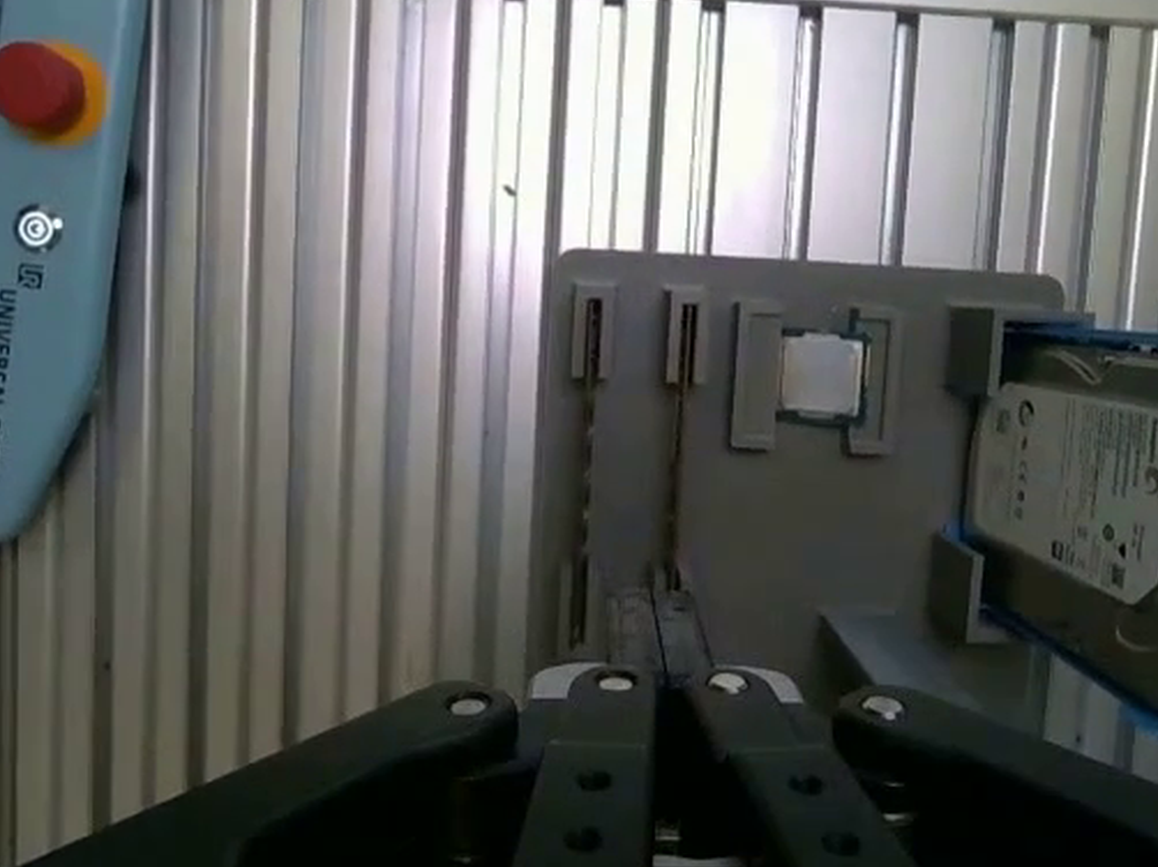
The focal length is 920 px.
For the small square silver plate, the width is 3.0 cm.
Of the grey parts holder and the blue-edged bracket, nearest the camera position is the blue-edged bracket.
